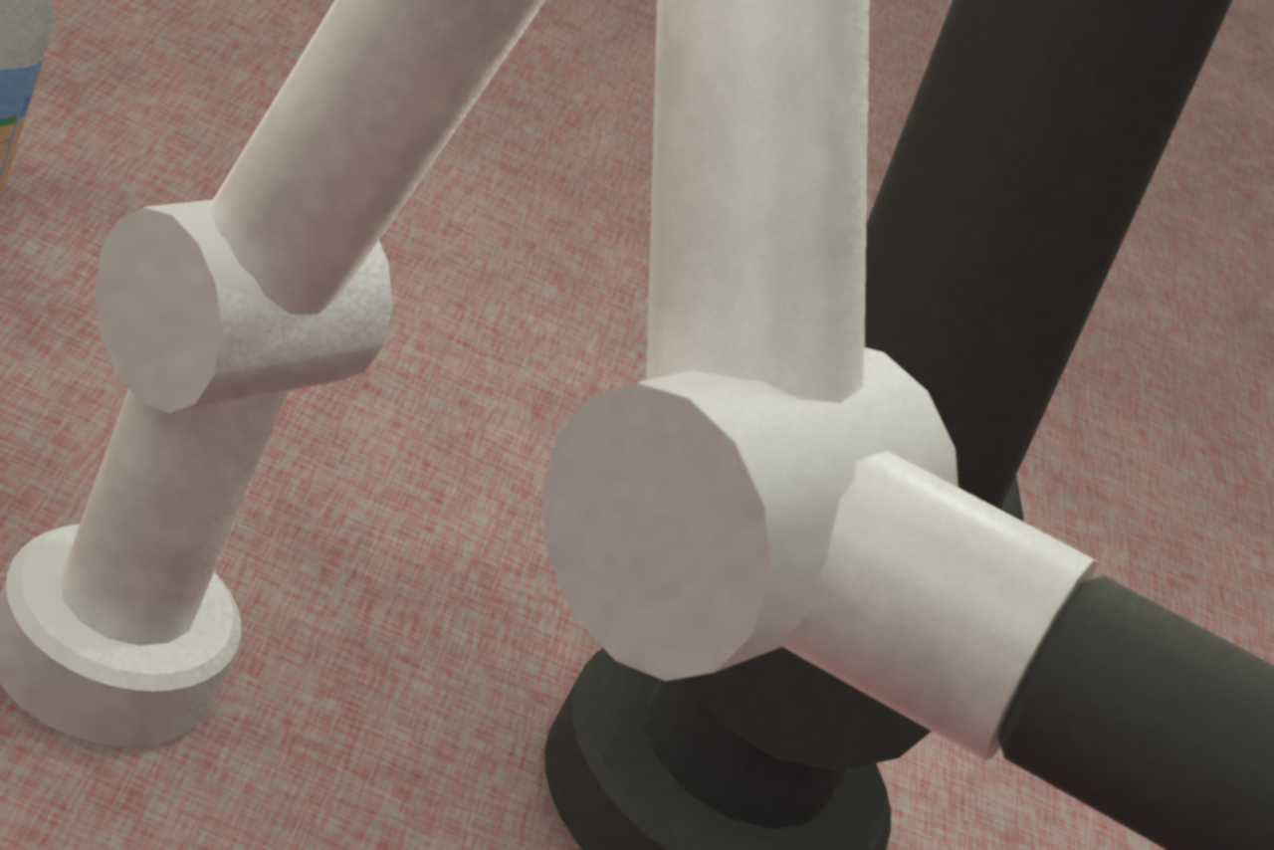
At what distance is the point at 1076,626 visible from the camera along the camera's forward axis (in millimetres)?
436

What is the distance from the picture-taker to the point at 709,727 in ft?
2.564

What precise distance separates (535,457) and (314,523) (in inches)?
5.27

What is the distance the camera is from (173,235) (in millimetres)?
651

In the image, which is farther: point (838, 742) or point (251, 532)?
point (251, 532)

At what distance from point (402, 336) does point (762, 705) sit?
1.109ft

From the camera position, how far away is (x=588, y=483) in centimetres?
46.2

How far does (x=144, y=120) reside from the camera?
1.073 metres

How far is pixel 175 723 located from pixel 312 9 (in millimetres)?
597

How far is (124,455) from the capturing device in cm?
70.2

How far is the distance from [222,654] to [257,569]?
98 millimetres

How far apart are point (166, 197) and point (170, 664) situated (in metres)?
0.351

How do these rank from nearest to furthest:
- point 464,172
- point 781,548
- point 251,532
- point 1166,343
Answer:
1. point 781,548
2. point 251,532
3. point 464,172
4. point 1166,343

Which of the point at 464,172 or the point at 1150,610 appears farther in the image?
the point at 464,172

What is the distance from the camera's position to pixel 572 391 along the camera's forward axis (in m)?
1.040

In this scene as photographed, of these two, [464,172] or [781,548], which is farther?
[464,172]

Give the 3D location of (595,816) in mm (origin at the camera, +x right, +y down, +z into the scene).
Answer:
(-15, 140, 787)

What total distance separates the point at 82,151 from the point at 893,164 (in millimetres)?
476

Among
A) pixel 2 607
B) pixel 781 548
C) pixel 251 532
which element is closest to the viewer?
pixel 781 548

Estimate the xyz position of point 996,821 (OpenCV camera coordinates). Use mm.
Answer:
(150, 165, 915)

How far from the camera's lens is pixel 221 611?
0.767 meters

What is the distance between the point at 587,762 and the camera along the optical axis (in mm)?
790

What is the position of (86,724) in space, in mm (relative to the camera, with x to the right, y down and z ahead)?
(-184, 100, 733)
